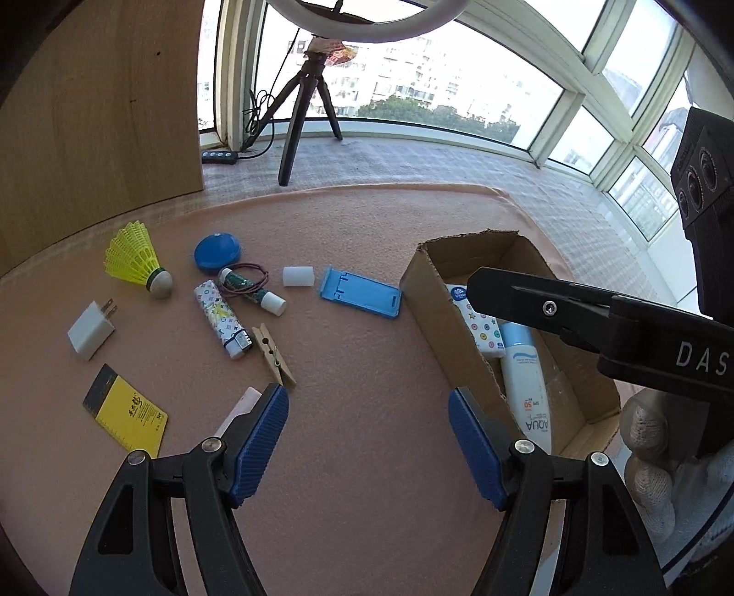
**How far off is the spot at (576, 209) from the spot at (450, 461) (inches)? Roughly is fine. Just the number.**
33

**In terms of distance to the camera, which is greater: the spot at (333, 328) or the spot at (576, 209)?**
spot at (576, 209)

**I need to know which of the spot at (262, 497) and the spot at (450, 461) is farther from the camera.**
spot at (450, 461)

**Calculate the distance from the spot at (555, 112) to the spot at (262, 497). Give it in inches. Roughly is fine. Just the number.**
43

